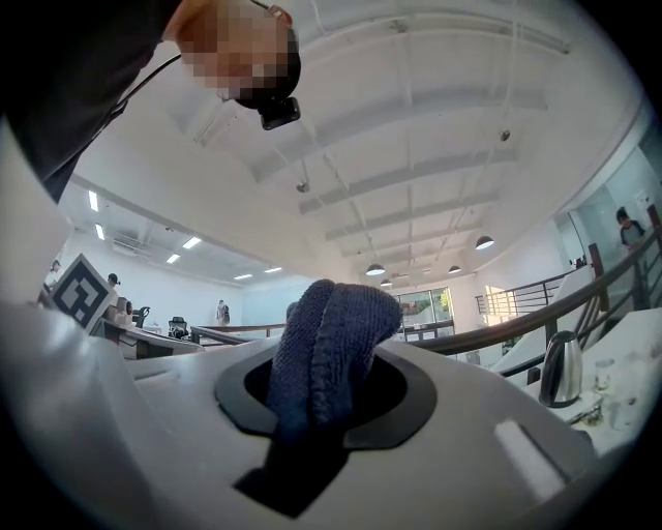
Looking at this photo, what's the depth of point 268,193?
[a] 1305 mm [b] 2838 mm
[b]
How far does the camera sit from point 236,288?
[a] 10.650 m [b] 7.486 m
[b]
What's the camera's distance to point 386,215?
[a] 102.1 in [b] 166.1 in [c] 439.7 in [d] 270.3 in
[b]
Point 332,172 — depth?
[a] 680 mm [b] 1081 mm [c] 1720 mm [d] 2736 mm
[d]
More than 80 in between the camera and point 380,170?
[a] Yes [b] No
[a]
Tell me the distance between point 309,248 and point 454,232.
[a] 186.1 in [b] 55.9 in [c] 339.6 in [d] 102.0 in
[a]
